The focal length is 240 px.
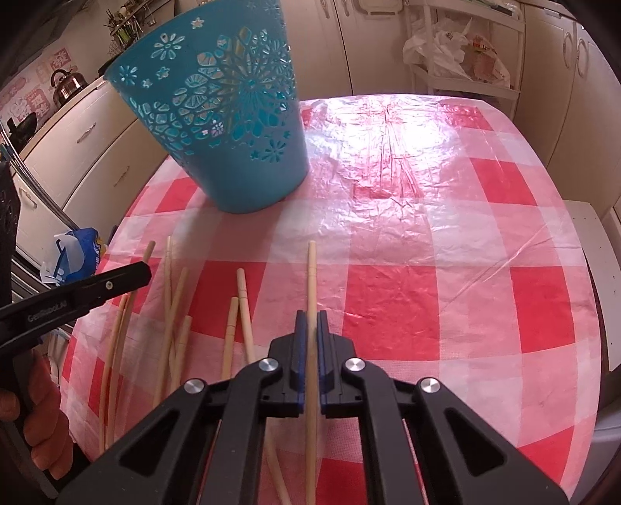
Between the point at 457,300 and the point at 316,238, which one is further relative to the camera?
the point at 316,238

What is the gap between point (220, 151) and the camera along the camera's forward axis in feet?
0.44

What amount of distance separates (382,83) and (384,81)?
15 millimetres

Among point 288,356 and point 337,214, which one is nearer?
point 288,356

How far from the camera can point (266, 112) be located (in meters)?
0.13

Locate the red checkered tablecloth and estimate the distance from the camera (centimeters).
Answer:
(446,272), 12.9 centimeters

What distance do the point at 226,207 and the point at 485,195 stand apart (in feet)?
0.70

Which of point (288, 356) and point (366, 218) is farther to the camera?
point (366, 218)

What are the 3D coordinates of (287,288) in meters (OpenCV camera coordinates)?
(-0.016, 0.018, 0.149)

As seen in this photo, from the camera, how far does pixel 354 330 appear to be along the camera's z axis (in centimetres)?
12.7

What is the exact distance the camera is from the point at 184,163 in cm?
14.7

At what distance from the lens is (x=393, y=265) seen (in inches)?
5.55

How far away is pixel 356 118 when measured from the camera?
237 millimetres

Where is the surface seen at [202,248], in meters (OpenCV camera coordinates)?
(-0.091, -0.009, 0.184)

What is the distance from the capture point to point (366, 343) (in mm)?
121

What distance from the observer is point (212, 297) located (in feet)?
0.52

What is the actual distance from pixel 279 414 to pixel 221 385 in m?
0.02

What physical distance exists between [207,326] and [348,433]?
0.11 metres
